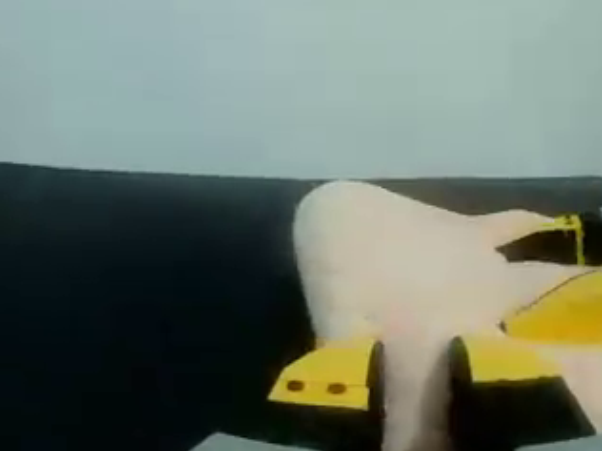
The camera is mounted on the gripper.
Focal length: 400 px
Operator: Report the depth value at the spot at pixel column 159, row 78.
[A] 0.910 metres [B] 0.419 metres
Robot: [B]
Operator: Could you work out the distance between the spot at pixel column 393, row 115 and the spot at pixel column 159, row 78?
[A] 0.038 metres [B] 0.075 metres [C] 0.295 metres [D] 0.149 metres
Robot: [C]
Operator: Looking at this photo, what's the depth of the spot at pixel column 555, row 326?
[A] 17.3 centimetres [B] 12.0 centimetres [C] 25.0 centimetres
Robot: [B]
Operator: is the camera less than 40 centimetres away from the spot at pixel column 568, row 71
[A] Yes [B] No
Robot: [B]
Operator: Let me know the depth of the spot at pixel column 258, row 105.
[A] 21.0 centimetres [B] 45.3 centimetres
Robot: [B]
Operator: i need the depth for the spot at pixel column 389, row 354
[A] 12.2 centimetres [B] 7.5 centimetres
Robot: [A]
